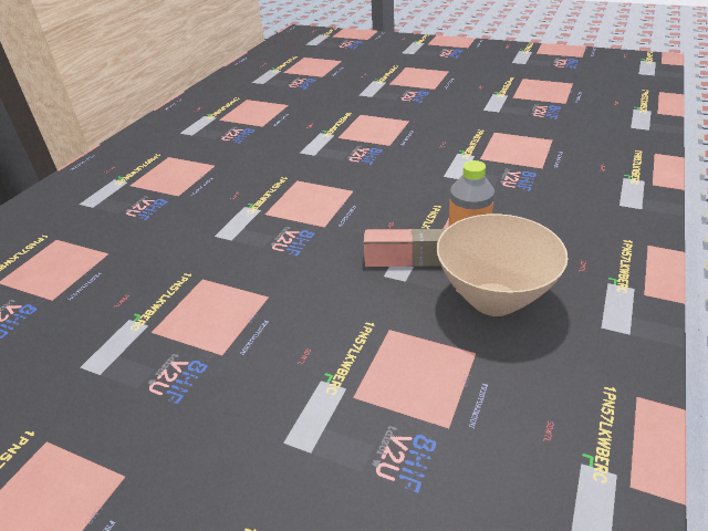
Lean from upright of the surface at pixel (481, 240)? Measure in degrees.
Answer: 28 degrees
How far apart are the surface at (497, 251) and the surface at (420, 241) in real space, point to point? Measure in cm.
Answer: 10.4 cm
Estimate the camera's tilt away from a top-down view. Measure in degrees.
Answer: 51 degrees
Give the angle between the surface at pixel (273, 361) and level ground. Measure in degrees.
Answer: 0 degrees
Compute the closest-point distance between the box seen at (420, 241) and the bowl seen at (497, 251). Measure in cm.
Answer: 2.1 cm
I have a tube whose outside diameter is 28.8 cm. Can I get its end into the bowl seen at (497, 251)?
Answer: Nope
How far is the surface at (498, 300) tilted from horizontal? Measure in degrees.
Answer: 66 degrees
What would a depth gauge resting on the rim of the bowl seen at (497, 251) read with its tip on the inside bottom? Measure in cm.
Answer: 8.1 cm
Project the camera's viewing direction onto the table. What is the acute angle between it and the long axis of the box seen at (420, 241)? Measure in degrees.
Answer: 84 degrees
